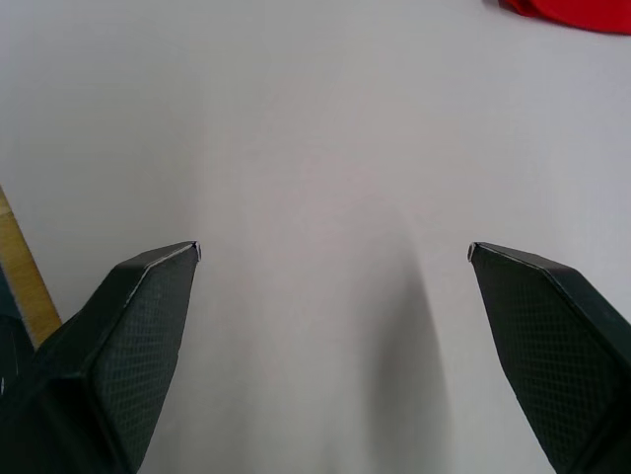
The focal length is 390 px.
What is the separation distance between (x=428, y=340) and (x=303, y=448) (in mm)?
45

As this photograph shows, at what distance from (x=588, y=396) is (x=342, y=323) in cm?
6.1

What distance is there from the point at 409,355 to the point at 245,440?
49 millimetres

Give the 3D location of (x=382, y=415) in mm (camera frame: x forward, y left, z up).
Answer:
(100, -17, -47)

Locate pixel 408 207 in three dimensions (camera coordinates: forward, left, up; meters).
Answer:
(0.130, -0.031, 0.009)

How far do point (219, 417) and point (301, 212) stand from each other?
0.06 m

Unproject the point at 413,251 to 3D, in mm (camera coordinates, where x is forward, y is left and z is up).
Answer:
(123, -31, -5)

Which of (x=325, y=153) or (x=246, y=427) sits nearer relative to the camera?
(x=246, y=427)

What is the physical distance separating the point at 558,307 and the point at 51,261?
118mm

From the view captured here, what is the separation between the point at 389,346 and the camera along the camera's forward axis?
0.354ft

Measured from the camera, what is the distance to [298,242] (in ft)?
0.39

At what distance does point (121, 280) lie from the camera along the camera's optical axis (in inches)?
2.65

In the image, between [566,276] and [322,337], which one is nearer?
[566,276]

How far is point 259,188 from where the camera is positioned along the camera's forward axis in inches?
4.85

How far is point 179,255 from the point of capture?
0.279 ft

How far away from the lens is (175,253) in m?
0.09

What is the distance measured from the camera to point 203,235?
0.11 meters

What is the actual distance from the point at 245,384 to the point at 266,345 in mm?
11

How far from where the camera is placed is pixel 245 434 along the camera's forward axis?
3.59 inches

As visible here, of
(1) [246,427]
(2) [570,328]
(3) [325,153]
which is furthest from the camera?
(3) [325,153]

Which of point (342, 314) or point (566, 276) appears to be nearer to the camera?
point (566, 276)

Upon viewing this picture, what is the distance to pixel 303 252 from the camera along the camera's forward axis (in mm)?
116

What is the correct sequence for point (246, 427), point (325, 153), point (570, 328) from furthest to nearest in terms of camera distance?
point (325, 153) → point (246, 427) → point (570, 328)
